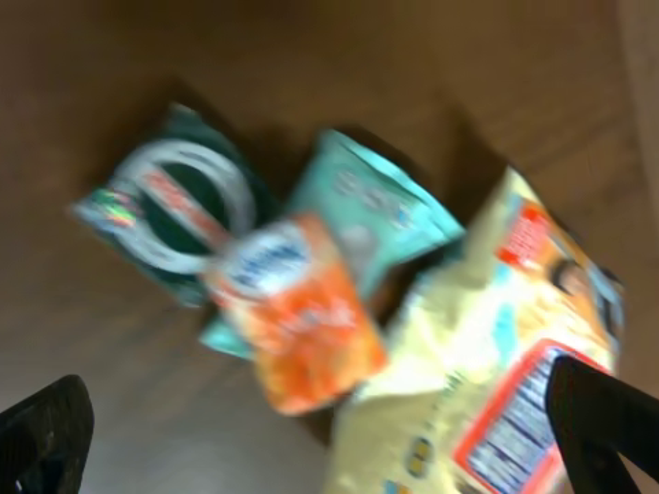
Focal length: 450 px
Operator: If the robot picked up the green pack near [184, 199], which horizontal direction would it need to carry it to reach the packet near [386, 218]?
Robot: right
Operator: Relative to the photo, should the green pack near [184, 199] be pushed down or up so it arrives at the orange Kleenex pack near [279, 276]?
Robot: down
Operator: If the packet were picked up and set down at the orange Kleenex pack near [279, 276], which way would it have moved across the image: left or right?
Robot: left
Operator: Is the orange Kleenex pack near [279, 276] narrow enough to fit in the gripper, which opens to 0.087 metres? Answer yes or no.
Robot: Yes
